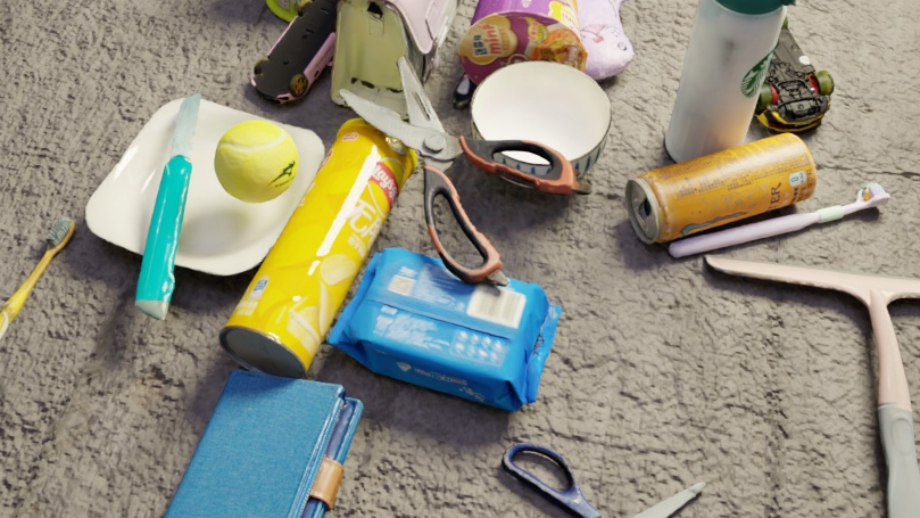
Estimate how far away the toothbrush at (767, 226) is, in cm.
84.8
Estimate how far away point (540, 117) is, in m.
0.847
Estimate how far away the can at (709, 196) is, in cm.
84.6
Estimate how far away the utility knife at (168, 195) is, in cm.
83.0
